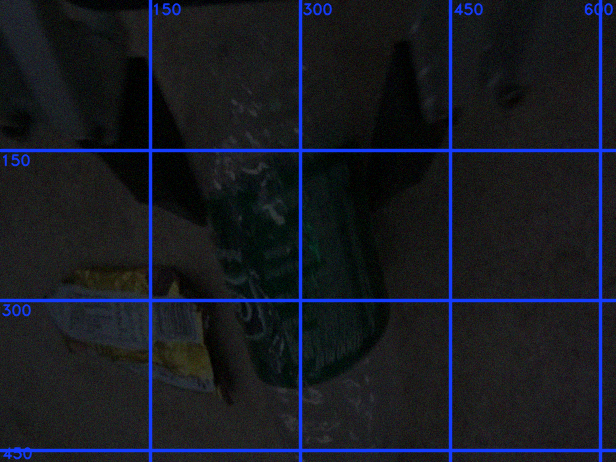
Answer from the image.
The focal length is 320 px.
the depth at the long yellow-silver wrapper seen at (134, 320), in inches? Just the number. 9
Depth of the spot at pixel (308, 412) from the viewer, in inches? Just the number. 4
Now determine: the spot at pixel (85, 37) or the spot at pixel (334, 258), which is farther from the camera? spot at pixel (334, 258)
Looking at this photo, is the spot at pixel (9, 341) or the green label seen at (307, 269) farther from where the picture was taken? spot at pixel (9, 341)
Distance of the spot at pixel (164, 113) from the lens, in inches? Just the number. 4
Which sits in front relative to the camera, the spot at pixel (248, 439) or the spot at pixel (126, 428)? spot at pixel (248, 439)
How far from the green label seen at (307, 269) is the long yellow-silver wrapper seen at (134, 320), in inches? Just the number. 7
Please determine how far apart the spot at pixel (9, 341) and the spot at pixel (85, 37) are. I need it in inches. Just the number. 18
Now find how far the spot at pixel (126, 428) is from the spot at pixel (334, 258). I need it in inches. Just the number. 12
